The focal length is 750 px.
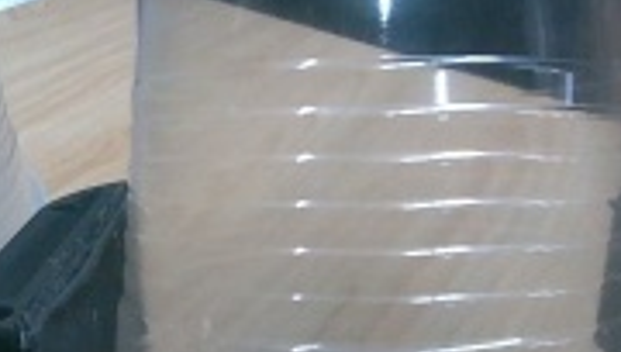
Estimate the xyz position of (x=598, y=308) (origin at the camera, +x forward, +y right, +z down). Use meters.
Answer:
(0.083, 0.032, 0.015)

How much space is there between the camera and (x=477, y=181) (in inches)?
3.16

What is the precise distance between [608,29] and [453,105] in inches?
0.89

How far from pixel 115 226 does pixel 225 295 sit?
0.019 m

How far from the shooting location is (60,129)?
1.297 feet

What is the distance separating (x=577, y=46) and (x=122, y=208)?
0.190 feet

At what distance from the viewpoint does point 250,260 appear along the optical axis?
8.2cm

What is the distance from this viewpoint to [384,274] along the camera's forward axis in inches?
3.11

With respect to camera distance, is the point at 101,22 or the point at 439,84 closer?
the point at 439,84

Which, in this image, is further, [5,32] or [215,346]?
[5,32]

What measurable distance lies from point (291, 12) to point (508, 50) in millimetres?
24

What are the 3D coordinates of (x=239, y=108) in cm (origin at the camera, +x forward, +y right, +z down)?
(8.2, -0.8, -0.7)

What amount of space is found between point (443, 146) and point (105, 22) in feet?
1.591

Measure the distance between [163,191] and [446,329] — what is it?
0.036m

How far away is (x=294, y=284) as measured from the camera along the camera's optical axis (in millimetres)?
80

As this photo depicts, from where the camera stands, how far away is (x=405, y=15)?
80 mm

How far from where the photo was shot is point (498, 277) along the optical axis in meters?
0.080

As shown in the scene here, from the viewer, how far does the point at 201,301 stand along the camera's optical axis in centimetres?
8.4

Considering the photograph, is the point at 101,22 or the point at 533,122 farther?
the point at 101,22

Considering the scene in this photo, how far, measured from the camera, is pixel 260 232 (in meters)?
0.081

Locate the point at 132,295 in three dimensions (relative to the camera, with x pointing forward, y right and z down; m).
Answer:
(0.090, -0.021, 0.014)
